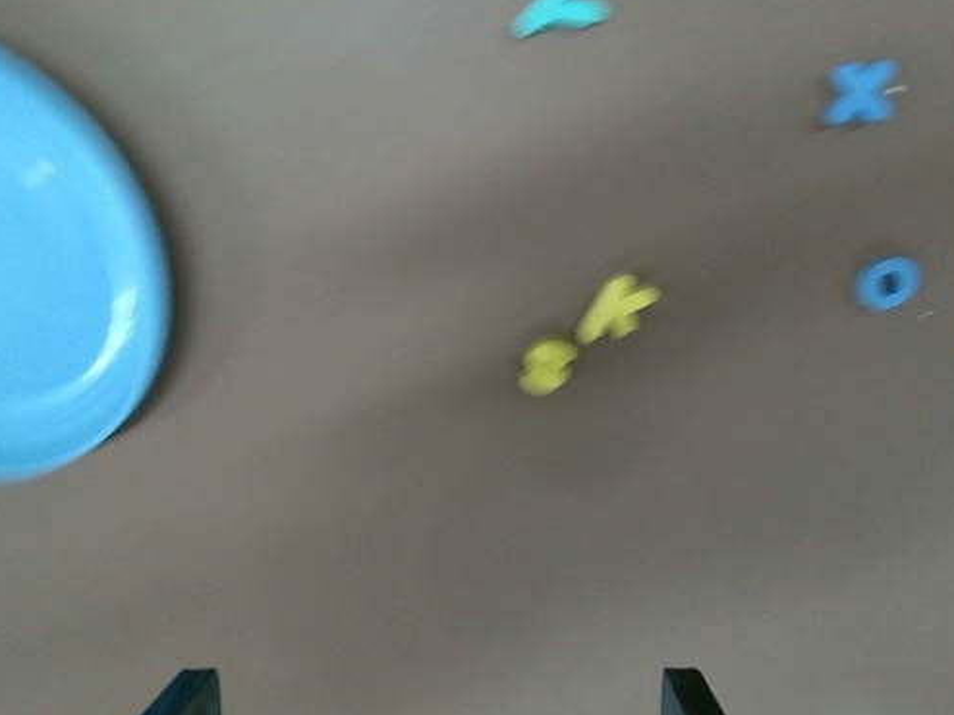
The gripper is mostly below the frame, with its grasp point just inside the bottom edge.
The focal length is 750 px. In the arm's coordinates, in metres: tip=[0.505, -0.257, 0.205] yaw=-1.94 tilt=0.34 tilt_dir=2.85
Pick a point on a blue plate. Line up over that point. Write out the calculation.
Blue plate: at (18, 286)
Where the gripper would land: (454, 347)
Error right in the picture ≈ -0.196 m
Error up in the picture ≈ 0.038 m
Picture right, in the arm's axes = (cos(yaw), sin(yaw)) = (cos(-1.94), sin(-1.94)) = (-0.361, -0.933)
Picture up, in the arm's axes = (-sin(yaw), cos(yaw)) = (0.933, -0.361)
Move = error right · picture right + error up · picture up = -0.196 · (-0.361, -0.933) + 0.038 · (0.933, -0.361) = (0.106, 0.169) m
Goal = tip + move = (0.505, -0.257) + (0.106, 0.169) = (0.611, -0.088) m
Distance to move = √(0.106² + 0.169²) = 0.199 m
Lined up already (within 0.02 m)? 0.199 ≥ 0.02, so no
